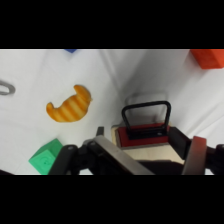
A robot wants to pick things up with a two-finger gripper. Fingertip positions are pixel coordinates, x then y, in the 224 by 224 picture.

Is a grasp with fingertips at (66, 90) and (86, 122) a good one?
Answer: Yes

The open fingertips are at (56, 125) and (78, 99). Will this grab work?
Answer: No

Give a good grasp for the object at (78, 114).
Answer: [[62, 96], [83, 121]]

